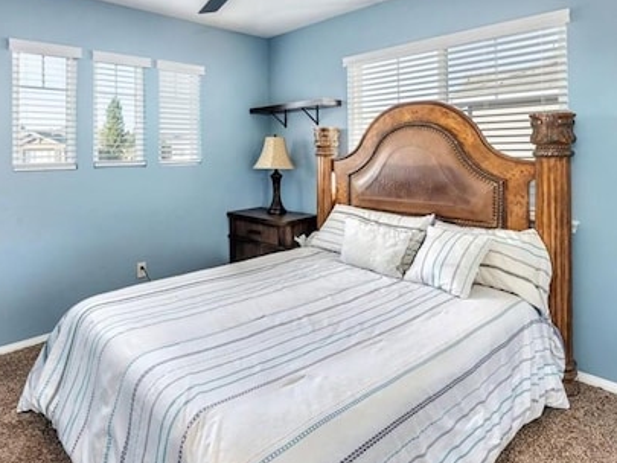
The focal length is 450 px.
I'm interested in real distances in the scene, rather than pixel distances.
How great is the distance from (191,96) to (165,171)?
2.44 ft

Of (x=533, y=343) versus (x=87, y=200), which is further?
(x=87, y=200)

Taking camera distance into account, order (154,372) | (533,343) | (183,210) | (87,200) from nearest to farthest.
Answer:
(154,372) < (533,343) < (87,200) < (183,210)

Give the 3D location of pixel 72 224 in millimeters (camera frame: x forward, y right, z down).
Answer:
(3385, -1828, -56)

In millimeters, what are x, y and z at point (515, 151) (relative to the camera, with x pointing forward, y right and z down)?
(2946, 1322, -519)

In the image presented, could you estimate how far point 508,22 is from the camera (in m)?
2.88

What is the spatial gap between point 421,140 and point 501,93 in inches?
22.9

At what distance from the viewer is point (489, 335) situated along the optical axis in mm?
2053

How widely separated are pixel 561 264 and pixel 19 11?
3.87 metres

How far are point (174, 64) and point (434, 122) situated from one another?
7.51ft

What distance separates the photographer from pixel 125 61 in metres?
3.54

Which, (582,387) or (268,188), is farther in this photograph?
(268,188)

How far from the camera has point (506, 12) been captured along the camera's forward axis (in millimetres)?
2901

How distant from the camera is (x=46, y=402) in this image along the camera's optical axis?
2.15 m

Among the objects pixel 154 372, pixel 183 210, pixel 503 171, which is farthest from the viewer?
pixel 183 210

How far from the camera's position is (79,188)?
3397 millimetres

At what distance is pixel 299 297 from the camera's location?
2.37 metres

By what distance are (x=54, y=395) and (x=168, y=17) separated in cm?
312

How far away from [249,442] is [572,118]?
242cm

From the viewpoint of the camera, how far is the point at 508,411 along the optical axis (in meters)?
2.06

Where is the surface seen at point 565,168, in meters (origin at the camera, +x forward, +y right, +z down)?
(2.62, 1.45, -0.36)

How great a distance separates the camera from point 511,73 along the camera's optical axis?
2.94m

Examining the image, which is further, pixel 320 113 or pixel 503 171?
pixel 320 113
